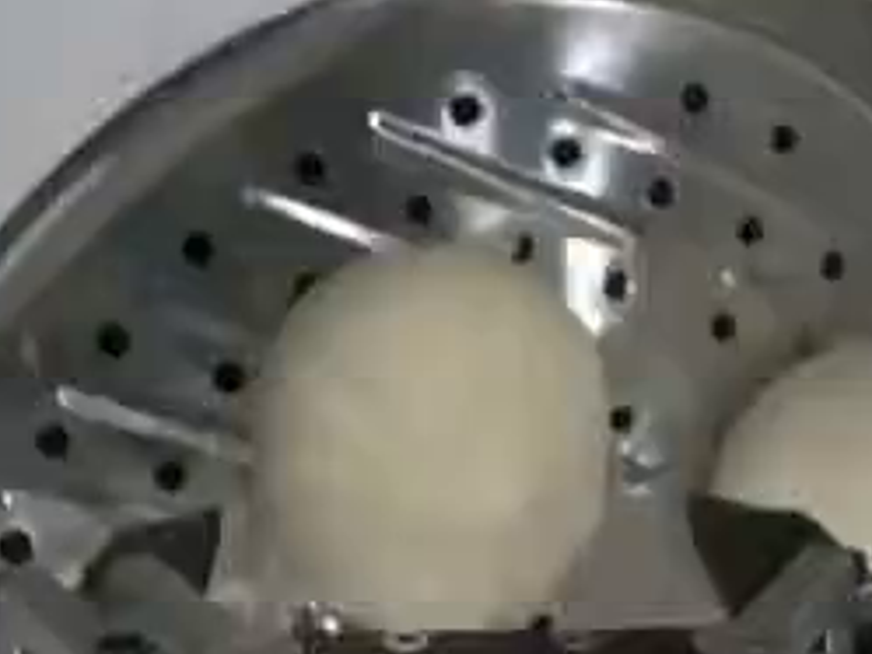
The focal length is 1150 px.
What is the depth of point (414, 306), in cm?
21.0
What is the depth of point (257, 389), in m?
0.228
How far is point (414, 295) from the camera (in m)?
0.212
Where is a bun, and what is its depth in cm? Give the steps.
Location: (425, 442)
Edge pixels: (256, 404), (607, 473)
Span in pixels = √((607 − 256)² + (473 − 404)²) = 358 px
Actual span ≈ 6.7 cm
Distance from the camera = focal length × actual span ÷ span in pixels = 1150 × 6.7 ÷ 358 = 21.5 cm
